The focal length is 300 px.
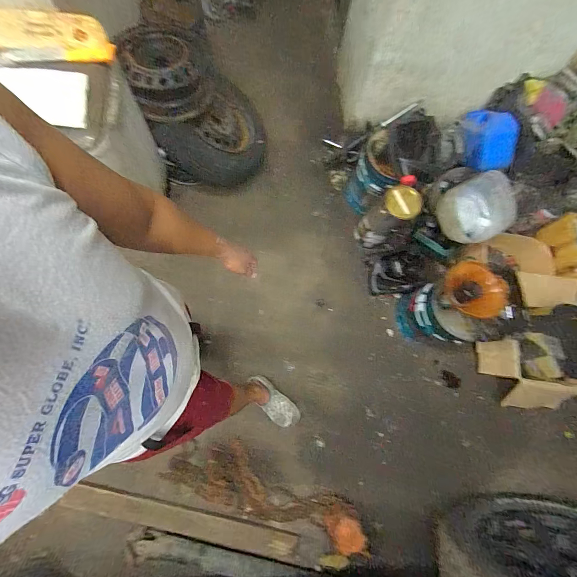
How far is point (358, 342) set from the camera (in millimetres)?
1529

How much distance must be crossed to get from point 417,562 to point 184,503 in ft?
3.275

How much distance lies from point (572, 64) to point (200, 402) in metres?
2.030

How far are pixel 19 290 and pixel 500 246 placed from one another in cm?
189.2

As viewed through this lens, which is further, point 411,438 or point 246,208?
point 246,208

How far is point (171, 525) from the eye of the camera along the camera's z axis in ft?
4.058

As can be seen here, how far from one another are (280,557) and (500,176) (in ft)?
6.397

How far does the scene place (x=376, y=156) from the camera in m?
1.379

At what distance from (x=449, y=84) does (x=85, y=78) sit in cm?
155.6

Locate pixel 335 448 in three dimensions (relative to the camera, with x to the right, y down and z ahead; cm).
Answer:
(22.1, 75.4, 139.8)

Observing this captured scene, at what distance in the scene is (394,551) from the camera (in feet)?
4.093

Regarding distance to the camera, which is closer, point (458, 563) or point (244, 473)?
point (458, 563)

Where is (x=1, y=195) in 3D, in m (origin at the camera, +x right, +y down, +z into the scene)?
(-0.190, -0.061, 0.196)

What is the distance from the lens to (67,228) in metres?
0.234

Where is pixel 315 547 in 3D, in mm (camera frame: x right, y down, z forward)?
(113, 1089, 1250)

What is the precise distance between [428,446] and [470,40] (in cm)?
182.2

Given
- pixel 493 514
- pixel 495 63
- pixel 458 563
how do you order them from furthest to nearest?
pixel 495 63
pixel 493 514
pixel 458 563

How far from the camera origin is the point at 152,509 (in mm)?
1239

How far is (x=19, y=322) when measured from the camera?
19.6cm

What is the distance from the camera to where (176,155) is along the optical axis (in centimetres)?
142.4

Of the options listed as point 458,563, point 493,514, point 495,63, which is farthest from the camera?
point 495,63

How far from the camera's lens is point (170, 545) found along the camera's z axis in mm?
1163

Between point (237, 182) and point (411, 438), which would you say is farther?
point (237, 182)
